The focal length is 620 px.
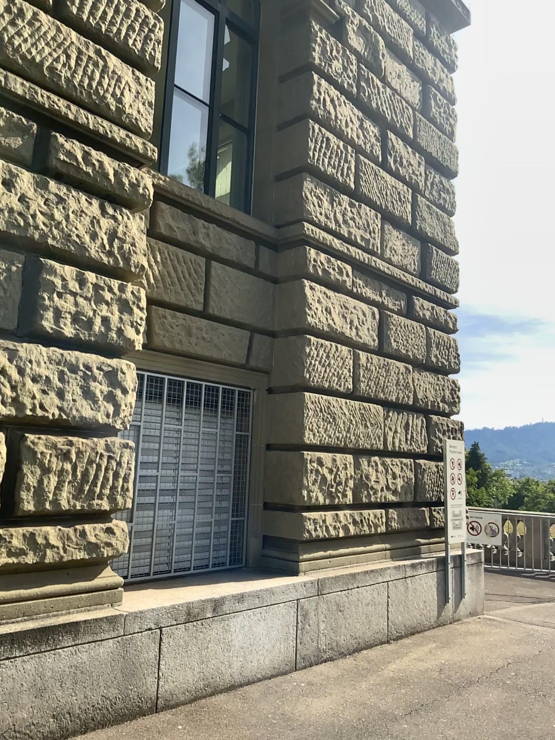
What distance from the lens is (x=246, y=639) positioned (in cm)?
430

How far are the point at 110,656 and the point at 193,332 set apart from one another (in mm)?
2424

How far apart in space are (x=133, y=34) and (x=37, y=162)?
4.30 ft

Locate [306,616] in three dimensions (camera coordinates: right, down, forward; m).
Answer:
(0.23, 1.95, 4.76)

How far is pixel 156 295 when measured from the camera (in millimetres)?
4551

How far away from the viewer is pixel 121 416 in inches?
152

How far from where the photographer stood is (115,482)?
12.5 ft

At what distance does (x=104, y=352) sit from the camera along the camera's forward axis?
3.83 m

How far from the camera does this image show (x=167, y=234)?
4719 millimetres

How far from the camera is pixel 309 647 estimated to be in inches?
187

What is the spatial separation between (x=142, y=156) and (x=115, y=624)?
3021mm

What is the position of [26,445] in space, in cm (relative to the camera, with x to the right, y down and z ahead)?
(-138, 46, 342)

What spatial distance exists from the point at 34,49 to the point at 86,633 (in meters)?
3.38

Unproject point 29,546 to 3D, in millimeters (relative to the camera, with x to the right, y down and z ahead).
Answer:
(-1356, 1010, 3389)

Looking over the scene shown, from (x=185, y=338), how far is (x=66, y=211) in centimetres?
146

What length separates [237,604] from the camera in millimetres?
4305

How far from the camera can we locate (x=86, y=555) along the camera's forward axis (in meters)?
3.61
